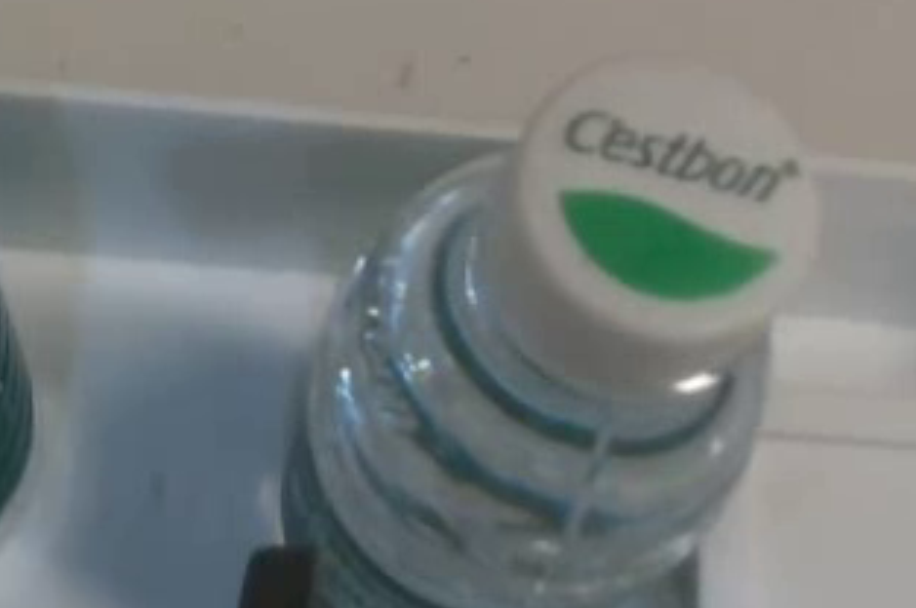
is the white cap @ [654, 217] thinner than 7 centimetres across Yes
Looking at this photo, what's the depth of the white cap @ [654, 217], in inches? 6.8 inches
